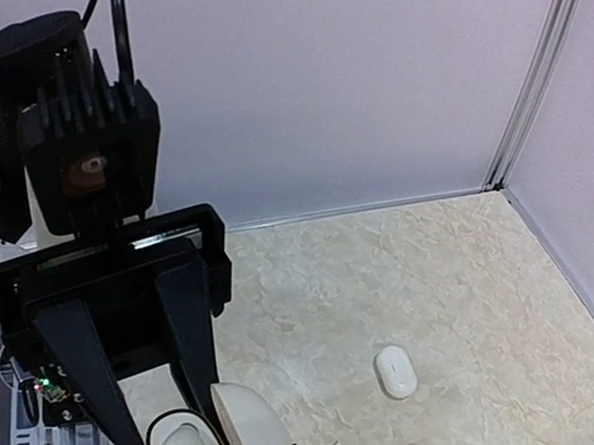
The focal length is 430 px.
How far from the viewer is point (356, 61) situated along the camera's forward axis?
0.562m

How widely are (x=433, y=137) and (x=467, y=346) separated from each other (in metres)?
0.353

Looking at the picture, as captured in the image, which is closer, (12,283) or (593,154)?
(12,283)

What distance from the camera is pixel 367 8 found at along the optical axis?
0.510m

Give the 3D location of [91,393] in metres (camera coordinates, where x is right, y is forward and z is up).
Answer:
(-0.065, 0.119, -0.053)

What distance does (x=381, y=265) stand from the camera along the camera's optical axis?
61.4 cm

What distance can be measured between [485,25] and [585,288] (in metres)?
0.453

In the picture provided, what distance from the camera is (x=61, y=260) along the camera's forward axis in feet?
0.480

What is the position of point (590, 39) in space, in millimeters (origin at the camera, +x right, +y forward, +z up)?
(452, 522, 288)

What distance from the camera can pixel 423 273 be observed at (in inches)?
23.99

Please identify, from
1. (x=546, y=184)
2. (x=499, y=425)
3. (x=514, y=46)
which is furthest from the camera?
(x=546, y=184)

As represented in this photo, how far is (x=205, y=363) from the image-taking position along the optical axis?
136mm

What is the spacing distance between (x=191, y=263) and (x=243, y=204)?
0.536m

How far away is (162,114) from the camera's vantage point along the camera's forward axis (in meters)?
0.535

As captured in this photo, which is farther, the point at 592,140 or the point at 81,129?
the point at 592,140

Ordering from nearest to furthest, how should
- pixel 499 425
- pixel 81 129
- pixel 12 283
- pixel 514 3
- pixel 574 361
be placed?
pixel 81 129, pixel 12 283, pixel 499 425, pixel 574 361, pixel 514 3

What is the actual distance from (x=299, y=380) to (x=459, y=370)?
20.3cm

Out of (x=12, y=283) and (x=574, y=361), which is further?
(x=574, y=361)

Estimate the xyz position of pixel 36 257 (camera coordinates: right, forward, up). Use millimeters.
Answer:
(-100, 145, -13)

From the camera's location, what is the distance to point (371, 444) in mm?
429

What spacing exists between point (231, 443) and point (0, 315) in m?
0.103

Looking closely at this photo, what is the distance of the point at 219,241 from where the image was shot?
18.0 centimetres

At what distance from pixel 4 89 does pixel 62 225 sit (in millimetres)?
92
